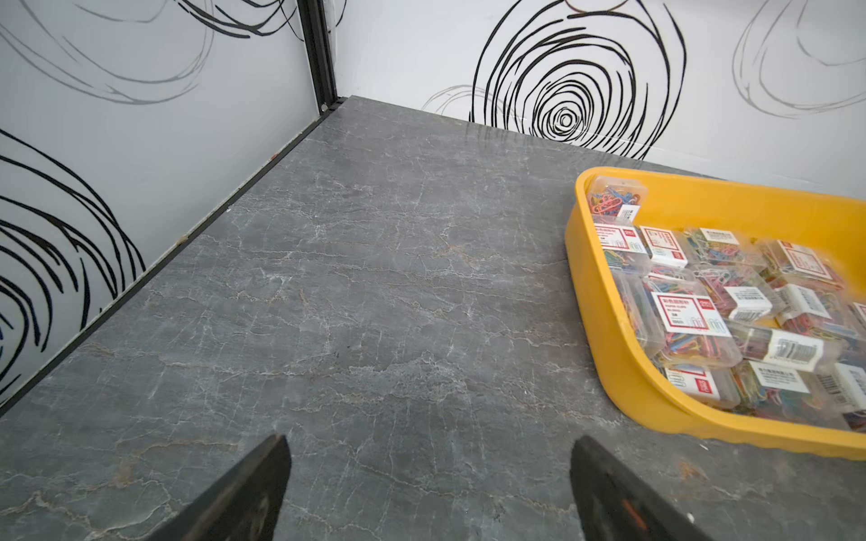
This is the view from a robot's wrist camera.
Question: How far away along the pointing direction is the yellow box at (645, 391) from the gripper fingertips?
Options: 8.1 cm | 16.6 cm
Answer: 8.1 cm

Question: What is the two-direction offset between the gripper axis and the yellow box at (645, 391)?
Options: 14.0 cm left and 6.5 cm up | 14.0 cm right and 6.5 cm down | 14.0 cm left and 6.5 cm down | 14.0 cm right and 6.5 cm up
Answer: 14.0 cm right and 6.5 cm down

